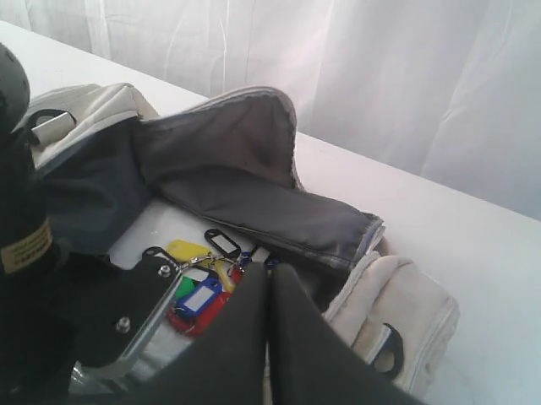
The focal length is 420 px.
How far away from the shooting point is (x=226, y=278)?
41.6 cm

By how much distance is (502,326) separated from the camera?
506 mm

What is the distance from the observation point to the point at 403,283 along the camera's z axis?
0.350m

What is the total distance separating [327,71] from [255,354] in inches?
30.26

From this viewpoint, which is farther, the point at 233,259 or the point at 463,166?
the point at 463,166

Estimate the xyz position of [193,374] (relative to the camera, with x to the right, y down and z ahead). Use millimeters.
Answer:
(-12, 30, 65)

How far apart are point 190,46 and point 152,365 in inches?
29.08

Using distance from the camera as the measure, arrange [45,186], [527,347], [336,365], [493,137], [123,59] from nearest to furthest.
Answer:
[336,365], [45,186], [527,347], [493,137], [123,59]

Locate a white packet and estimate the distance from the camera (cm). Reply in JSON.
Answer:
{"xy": [150, 233], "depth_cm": 44.1}

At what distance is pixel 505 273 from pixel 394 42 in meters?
0.405

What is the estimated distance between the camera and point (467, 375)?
448 millimetres

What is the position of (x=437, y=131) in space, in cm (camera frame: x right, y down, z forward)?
(30.6, -9.7, 76.4)

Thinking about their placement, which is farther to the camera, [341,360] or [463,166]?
[463,166]

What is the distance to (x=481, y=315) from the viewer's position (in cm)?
51.3

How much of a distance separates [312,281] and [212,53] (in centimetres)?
62.9

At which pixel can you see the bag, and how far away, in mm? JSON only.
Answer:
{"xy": [397, 295], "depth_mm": 342}

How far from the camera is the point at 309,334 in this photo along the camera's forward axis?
80mm

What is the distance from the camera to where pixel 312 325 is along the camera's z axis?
0.084 meters

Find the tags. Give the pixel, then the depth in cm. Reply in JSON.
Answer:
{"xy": [198, 295], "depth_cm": 39.4}

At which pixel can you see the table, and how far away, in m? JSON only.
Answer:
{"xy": [474, 244], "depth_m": 0.617}

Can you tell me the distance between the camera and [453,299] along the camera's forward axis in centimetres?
35.8
